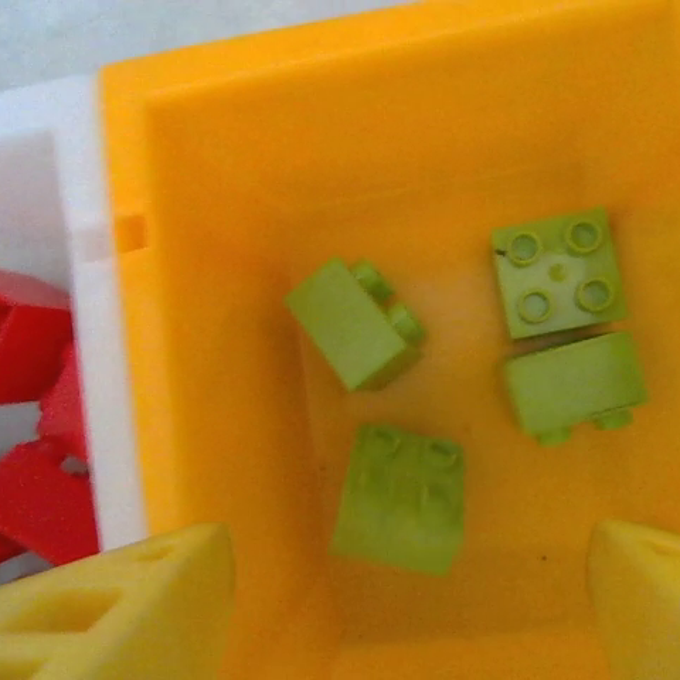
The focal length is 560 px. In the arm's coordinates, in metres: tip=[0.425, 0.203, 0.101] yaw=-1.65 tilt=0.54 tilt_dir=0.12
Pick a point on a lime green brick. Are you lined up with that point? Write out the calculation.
Lime green brick: at (401, 499)
Where the gripper would land: (432, 487)
Error right in the image: about -0.009 m
Error up in the image: about -0.003 m
Image right, in the arm's axes = (cos(yaw), sin(yaw)) = (cos(-1.65), sin(-1.65)) = (-0.079, -0.997)
Image up, in the arm's axes = (-sin(yaw), cos(yaw)) = (0.997, -0.079)
Move = error right * image right + error up * image up = -0.009 * (-0.079, -0.997) + (-0.003) * (0.997, -0.079) = (-0.002, 0.009) m
Target = tip + move = (0.425, 0.203) + (-0.002, 0.009) = (0.423, 0.212) m
Length of the move = sqrt((-0.002)^2 + 0.009^2) = 0.009 m
Lined up (within 0.02 m)? 0.009 < 0.02, so yes
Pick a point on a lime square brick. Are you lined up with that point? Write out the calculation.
Lime square brick: at (367, 339)
Where the gripper would land: (432, 487)
Error right in the image: about -0.016 m
Error up in the image: about 0.040 m
Image right, in the arm's axes = (cos(yaw), sin(yaw)) = (cos(-1.65), sin(-1.65)) = (-0.079, -0.997)
Image up, in the arm's axes = (-sin(yaw), cos(yaw)) = (0.997, -0.079)
Move = error right * image right + error up * image up = -0.016 * (-0.079, -0.997) + 0.040 * (0.997, -0.079) = (0.041, 0.013) m
Target = tip + move = (0.425, 0.203) + (0.041, 0.013) = (0.466, 0.216) m
Length of the move = sqrt(0.041^2 + 0.013^2) = 0.043 m
Lined up (within 0.02 m)? 0.043 >= 0.02, so no
